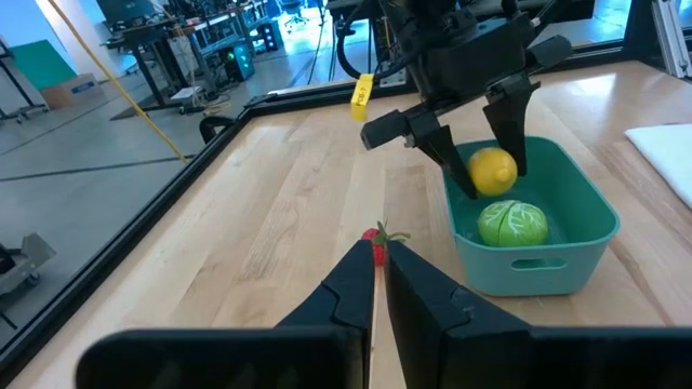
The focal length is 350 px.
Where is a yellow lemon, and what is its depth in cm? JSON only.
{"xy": [491, 162], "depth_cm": 28.9}
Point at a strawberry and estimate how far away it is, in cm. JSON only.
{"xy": [378, 233], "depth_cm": 30.5}
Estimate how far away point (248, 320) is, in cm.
28.8
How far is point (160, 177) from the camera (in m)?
2.522
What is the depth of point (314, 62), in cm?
407.6
